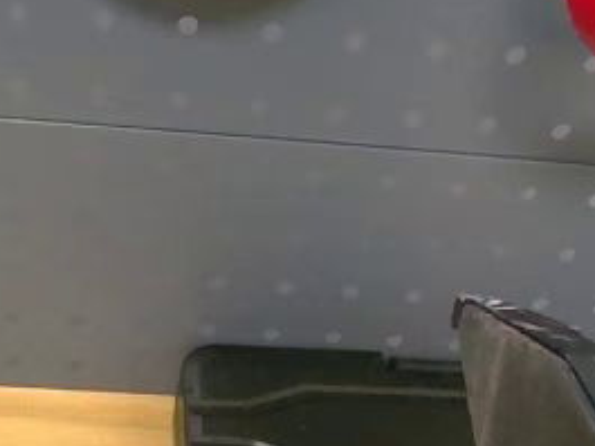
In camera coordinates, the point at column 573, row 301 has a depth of 355 mm.
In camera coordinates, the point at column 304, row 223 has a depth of 310 mm.
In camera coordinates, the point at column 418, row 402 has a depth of 342 mm.
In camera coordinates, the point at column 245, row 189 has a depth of 297 mm.
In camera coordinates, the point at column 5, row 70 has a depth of 256 mm.
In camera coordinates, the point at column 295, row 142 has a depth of 290 mm.
